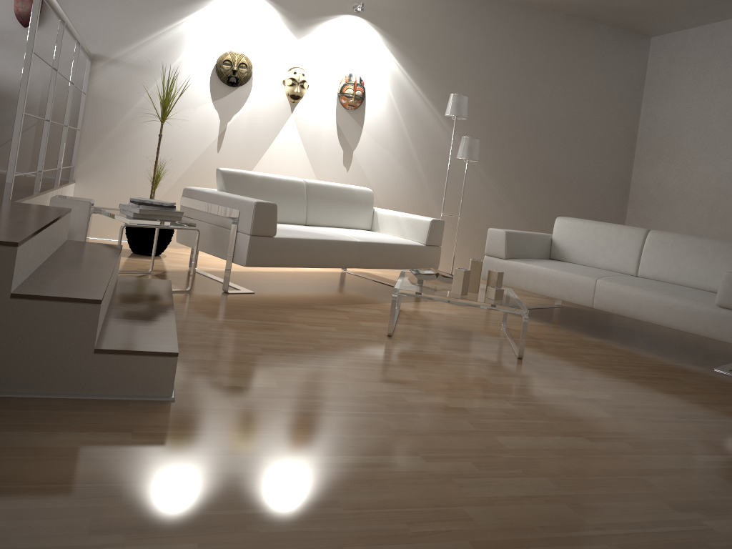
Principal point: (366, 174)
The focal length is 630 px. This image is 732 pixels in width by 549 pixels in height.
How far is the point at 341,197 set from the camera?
16.3ft

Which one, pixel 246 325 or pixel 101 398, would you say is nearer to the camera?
pixel 101 398

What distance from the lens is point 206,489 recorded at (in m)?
1.48

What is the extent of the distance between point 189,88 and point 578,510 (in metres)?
4.53

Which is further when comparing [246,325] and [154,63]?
[154,63]

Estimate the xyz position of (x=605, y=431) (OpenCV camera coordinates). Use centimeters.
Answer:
(87, 94, 229)

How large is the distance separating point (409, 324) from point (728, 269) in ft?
7.01

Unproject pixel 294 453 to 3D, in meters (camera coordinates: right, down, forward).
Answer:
(-0.20, 0.78, 1.74)

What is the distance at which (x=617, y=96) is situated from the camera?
22.1 ft

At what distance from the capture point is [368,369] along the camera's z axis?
2.63 m

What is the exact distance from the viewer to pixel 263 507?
1.44 meters

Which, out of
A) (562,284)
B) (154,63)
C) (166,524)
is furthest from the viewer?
(154,63)

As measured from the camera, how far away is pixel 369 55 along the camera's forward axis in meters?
5.84

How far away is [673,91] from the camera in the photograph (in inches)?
254

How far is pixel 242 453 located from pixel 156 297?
3.91 ft

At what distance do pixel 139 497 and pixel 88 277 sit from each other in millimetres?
1013

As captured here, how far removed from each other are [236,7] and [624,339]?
13.2 ft

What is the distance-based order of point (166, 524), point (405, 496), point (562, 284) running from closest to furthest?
point (166, 524), point (405, 496), point (562, 284)

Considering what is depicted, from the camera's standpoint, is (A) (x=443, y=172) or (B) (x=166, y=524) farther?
(A) (x=443, y=172)

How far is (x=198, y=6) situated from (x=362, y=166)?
2013 mm

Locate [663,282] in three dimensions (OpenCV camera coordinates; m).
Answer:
(1.99, 0.73, 4.19)

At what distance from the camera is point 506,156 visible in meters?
6.33

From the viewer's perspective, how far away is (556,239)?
492cm
